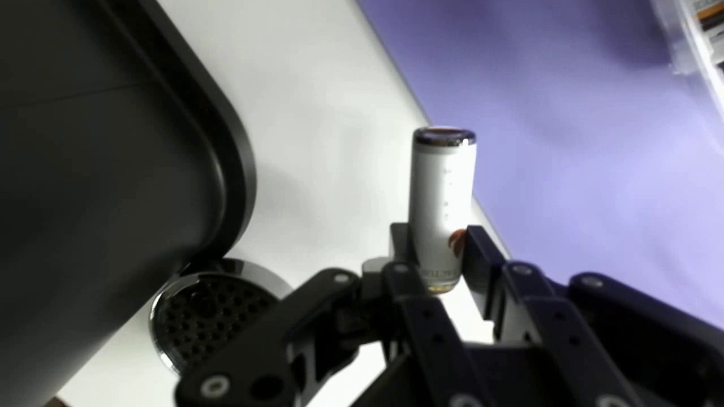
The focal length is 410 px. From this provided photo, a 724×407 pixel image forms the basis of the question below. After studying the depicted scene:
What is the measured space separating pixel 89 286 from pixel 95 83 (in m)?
0.08

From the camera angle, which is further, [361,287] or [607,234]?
[607,234]

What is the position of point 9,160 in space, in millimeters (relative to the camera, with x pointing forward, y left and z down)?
(125, 107, -13)

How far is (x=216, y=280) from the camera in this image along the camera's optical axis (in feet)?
0.71

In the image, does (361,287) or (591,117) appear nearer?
(361,287)

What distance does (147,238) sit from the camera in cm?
16.9

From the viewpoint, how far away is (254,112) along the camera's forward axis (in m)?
0.20

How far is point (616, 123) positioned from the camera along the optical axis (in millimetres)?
187

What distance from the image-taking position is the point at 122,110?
16.8 cm

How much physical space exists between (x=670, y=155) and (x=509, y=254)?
0.09m

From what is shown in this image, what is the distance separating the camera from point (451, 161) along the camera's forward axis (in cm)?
14.2

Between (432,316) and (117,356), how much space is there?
0.28 meters

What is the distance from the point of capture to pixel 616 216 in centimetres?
20.4

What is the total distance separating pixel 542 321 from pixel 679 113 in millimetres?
147

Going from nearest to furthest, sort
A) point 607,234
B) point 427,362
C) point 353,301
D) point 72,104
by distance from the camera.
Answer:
point 427,362 < point 353,301 < point 72,104 < point 607,234

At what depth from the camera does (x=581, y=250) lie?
21.4 centimetres

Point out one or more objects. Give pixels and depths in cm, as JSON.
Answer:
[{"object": "bowl", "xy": [211, 316], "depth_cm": 22.5}, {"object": "white-labelled vial", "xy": [443, 186], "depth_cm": 14.5}]

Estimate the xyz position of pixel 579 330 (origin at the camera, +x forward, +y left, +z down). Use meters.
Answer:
(0.093, -0.048, 0.028)
